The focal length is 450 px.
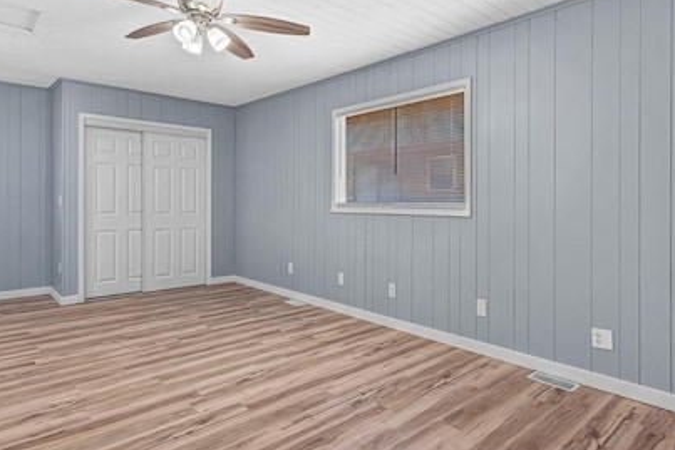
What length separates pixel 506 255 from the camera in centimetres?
330

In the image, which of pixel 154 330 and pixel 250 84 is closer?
pixel 154 330

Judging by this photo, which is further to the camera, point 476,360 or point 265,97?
point 265,97

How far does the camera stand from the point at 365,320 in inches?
177

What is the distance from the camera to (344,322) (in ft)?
14.6

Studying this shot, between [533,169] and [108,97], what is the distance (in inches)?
191

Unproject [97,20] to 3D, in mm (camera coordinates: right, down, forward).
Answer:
(-1768, -1528, 3444)

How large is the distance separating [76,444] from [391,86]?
3495 mm

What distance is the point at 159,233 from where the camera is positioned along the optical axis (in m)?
6.03

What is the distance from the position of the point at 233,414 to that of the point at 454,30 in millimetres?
3092

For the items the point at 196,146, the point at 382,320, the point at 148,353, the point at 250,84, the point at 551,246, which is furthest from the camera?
the point at 196,146

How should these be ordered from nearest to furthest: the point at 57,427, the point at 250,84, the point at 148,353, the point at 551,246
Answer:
the point at 57,427, the point at 551,246, the point at 148,353, the point at 250,84

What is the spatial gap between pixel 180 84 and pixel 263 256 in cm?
233

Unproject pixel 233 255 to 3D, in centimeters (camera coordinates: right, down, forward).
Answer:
(-146, 42, 664)

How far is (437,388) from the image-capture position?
2867mm

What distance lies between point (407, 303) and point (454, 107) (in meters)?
1.77

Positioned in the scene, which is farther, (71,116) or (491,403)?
(71,116)

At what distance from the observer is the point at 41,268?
5758 millimetres

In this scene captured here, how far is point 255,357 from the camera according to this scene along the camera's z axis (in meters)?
3.50

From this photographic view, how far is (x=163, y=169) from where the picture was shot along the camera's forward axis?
6.01 metres

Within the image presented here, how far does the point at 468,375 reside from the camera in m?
3.06

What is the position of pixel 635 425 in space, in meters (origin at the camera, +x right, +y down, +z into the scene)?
(1.58, 1.06, 2.33)

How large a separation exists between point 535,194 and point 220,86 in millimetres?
3812
